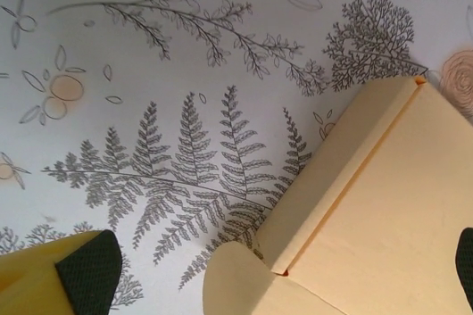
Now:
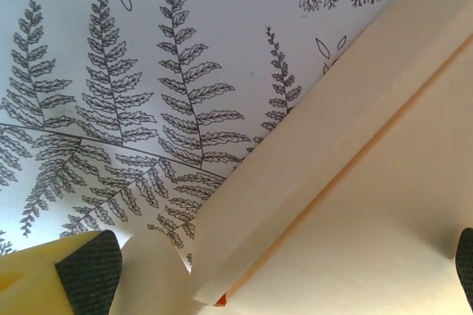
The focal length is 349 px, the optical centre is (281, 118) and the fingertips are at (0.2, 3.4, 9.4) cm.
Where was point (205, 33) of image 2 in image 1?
[247, 113]
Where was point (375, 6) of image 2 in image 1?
[348, 91]
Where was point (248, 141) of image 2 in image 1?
[275, 179]
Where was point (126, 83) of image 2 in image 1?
[201, 146]
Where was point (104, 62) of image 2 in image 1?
[189, 133]
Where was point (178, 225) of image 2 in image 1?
[231, 239]
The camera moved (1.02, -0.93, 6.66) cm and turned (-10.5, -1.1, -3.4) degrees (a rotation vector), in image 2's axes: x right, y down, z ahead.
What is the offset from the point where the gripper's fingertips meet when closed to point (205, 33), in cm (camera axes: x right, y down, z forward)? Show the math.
Same point in image 1: (247, 113)
Lens distortion: small
Corrected for the turn = (247, 113) rotated by (10.5, 1.1, 3.4) degrees = (255, 46)
Shift in x = 255 - 205 = 50 px
Pixels from centre = 255 - 281 = -26 px
Depth = (focal length * move right - pixels from centre * move ahead) / shift = (349 * 1.02 - (-26) * 6.66) / 50 = (355.98 - (-173.16)) / 50 = 529.14 / 50 = 10.6 cm
Right of the camera = (x - centre x) * depth / focal length = (205 - 281) * 10.6 / 349 = -2.3 cm
Down from the camera = (y - centre y) * depth / focal length = (33 - 118) * 10.6 / 349 = -2.6 cm
Offset = (right, down, depth) - fingertips = (-2.3, -2.6, 10.6) - (0.2, 3.4, 9.4) = (-2.5, -6.0, 1.2) cm
Is that point where the fingertips would close? no
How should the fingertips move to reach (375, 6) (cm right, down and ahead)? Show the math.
Same point in image 1: (348, 91)
Lens distortion: small
Corrected for the turn = (348, 91) rotated by (10.5, 1.1, 3.4) degrees = (361, 29)
Shift in y = 29 - 6 = 23 px
Pixels from centre = 29 - 118 = -89 px
Depth = (focal length * move down - pixels from centre * move ahead) / shift = (349 * (-0.93) - (-89) * 6.66) / 23 = (-324.57 - (-592.74)) / 23 = 268.17 / 23 = 11.7 cm
Right of the camera = (x - centre x) * depth / focal length = (375 - 281) * 11.7 / 349 = 3.2 cm
Down from the camera = (y - centre y) * depth / focal length = (6 - 118) * 11.7 / 349 = -3.8 cm
Offset = (right, down, depth) - fingertips = (3.2, -3.8, 11.7) - (0.2, 3.4, 9.4) = (3.0, -7.2, 2.3) cm
Is that point where the fingertips would close? no
